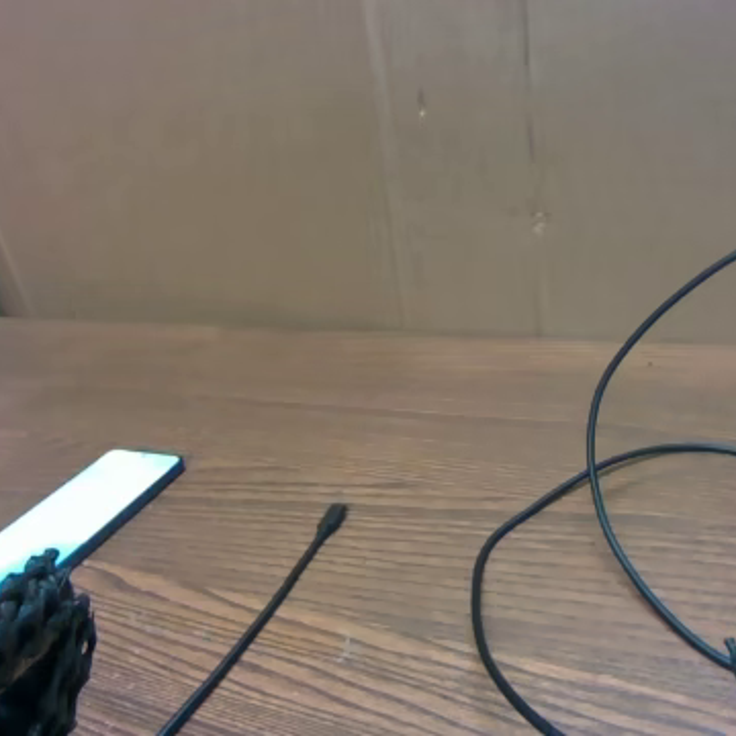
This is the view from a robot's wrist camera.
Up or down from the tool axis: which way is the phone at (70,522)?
down
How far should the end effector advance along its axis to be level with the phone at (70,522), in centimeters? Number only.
28.4
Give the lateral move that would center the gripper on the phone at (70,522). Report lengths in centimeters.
23.9 to the left
